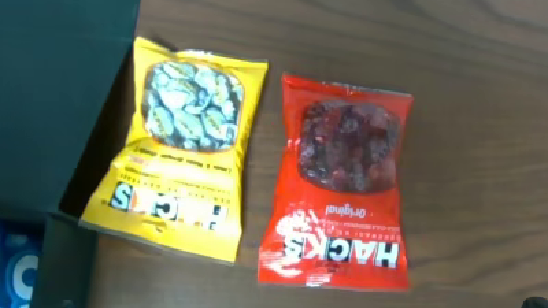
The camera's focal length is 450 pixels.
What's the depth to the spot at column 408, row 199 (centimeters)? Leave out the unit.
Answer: 37.0
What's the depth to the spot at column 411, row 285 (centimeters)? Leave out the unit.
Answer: 34.9
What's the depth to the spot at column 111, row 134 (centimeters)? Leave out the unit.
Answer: 37.7
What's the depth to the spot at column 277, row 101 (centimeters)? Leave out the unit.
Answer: 39.1
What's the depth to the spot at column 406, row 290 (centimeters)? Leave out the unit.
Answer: 34.7
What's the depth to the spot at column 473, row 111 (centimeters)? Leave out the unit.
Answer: 39.6
